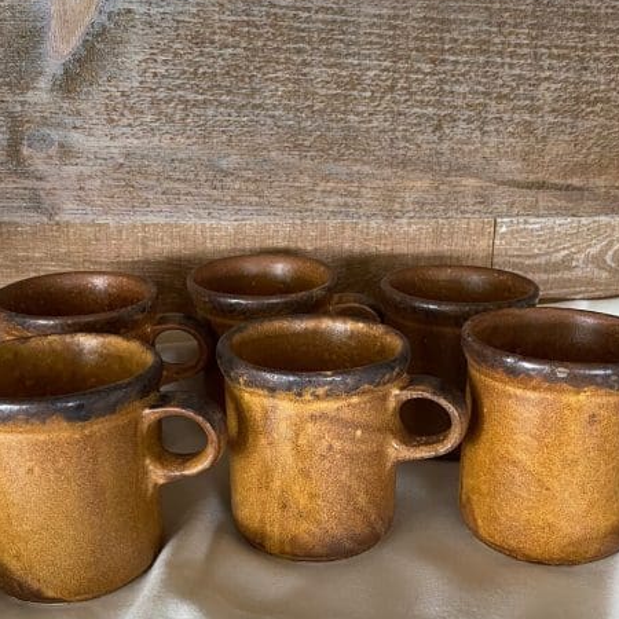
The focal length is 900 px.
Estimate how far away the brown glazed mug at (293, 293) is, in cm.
75.7
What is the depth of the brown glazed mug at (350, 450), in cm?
57.9
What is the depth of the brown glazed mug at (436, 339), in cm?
70.7
